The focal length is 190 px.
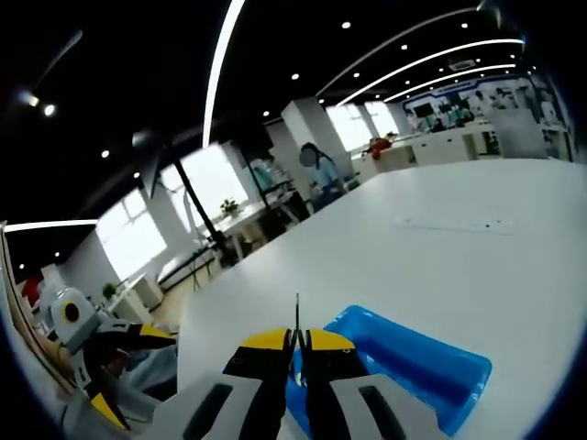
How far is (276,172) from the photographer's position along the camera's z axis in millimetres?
1913

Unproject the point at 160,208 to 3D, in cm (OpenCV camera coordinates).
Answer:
(-300.4, -57.9, 352.9)

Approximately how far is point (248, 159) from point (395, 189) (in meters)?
1.403

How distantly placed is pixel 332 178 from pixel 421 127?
158.56 inches

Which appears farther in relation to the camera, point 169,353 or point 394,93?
point 394,93

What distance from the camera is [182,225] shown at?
377.4cm

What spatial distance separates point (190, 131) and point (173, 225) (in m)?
2.042

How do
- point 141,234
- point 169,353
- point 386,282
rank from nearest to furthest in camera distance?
point 386,282 → point 169,353 → point 141,234

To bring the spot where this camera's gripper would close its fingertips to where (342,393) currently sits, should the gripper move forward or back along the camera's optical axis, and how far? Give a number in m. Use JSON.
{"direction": "back", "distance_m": 0.081}

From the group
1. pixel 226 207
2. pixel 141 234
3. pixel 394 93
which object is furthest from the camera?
pixel 394 93

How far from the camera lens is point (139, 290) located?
2850 millimetres

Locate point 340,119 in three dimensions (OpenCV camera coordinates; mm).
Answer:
(1248, -3226, 4653)

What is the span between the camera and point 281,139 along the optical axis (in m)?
4.384

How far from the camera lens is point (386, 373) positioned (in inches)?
5.70

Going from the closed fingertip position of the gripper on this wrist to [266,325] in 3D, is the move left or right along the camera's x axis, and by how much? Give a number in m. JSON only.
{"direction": "left", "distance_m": 0.057}

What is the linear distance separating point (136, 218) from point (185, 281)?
6.112 feet

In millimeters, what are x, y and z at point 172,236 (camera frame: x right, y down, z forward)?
(-2738, 53, 3690)

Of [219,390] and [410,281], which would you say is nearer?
[219,390]

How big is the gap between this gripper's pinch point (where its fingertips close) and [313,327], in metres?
0.161

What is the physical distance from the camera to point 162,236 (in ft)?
11.757

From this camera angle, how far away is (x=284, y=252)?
596 millimetres

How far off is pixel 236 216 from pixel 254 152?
1284mm

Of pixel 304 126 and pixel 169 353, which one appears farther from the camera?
pixel 304 126

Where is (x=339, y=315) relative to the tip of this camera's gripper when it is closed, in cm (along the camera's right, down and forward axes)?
(4.4, 2.8, 7.3)

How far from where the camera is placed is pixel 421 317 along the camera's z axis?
0.187 metres

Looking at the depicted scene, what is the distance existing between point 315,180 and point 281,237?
5.292 ft

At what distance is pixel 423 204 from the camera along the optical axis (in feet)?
1.443
